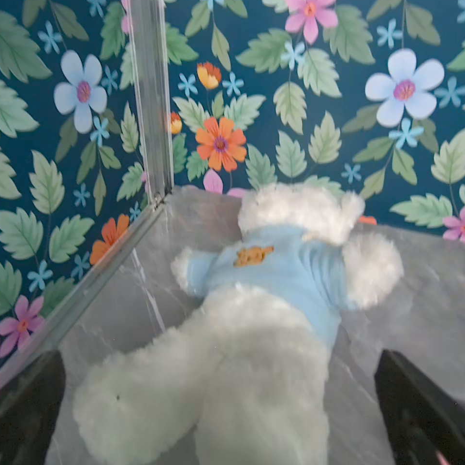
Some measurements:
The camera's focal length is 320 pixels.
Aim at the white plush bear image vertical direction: down
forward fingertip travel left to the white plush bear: 0.044 m
